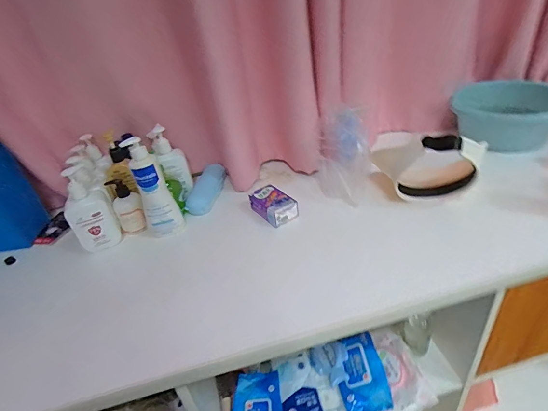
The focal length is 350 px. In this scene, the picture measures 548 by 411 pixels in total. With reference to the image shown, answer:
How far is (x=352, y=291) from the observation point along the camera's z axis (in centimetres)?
89.8

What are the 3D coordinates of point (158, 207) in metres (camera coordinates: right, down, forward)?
(-0.254, 0.004, 0.769)

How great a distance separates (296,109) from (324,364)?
681 mm

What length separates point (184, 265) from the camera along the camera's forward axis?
2.786 feet

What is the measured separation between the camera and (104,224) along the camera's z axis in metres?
0.78

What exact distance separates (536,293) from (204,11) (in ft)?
2.92

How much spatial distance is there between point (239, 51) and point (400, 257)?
0.64 metres

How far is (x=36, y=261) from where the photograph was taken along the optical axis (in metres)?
0.82

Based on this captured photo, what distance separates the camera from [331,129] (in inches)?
34.48

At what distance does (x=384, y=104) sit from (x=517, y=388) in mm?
991

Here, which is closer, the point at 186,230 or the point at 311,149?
the point at 186,230

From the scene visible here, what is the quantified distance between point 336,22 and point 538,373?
1204mm

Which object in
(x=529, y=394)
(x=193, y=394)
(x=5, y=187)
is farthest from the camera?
(x=529, y=394)

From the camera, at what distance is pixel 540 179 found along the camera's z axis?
811 mm

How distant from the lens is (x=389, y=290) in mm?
883

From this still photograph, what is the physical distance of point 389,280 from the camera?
88.4 centimetres

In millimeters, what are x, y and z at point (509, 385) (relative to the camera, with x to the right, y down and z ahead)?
(757, 580, 1123)

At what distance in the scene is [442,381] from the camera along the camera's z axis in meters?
0.91

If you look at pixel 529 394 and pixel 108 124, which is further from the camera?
pixel 529 394

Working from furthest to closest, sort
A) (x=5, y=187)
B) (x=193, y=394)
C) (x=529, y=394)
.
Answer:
1. (x=529, y=394)
2. (x=193, y=394)
3. (x=5, y=187)

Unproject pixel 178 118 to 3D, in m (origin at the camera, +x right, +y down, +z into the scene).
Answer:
(-0.305, -0.277, 1.118)

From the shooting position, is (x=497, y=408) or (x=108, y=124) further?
(x=497, y=408)

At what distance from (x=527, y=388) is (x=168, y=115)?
1401 mm
